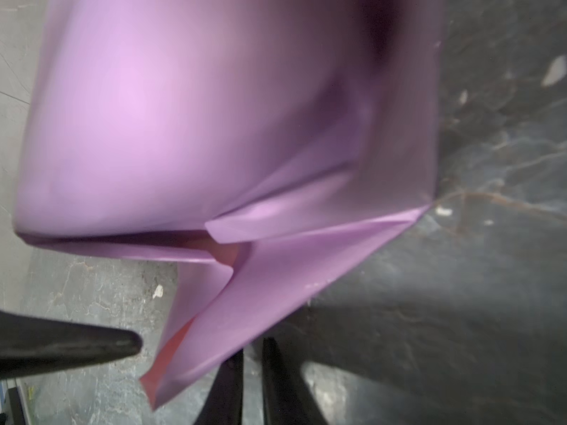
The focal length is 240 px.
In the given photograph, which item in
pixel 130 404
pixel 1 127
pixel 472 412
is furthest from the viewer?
pixel 1 127

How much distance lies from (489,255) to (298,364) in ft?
0.224

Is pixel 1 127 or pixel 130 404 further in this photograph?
pixel 1 127

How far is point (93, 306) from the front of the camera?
0.667ft

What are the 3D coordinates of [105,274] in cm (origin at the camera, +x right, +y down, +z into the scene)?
(-16.3, 5.3, 19.9)

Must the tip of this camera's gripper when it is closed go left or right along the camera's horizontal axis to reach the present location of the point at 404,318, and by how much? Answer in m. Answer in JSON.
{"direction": "right", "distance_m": 0.049}

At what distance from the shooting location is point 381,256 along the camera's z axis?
3.26 inches

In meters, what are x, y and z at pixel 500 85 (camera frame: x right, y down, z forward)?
(0.060, -0.033, 0.075)

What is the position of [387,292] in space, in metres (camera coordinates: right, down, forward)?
(0.032, 0.024, 0.080)

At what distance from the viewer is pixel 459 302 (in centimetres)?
7.1

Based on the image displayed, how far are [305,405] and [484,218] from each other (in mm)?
80

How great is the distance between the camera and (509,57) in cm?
7.5

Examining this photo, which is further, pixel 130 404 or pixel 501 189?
pixel 130 404

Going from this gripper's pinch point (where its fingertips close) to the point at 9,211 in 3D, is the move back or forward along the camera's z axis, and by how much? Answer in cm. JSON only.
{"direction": "forward", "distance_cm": 33.6}

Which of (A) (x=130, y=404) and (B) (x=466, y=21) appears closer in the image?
(B) (x=466, y=21)

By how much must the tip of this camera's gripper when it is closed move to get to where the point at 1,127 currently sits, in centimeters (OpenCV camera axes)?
(-56.2, -21.5, 32.3)

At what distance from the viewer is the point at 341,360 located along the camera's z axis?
8.3cm

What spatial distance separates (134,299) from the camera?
6.46 inches

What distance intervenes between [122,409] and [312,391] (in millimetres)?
149

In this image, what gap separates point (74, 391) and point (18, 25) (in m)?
0.681

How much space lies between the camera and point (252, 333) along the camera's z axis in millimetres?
80

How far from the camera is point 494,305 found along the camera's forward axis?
0.221 feet

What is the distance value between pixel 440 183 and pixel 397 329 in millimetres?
43

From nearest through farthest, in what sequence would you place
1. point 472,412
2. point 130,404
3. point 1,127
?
point 472,412 → point 130,404 → point 1,127

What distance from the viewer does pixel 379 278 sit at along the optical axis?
0.268 feet

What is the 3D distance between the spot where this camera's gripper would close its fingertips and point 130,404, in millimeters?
122
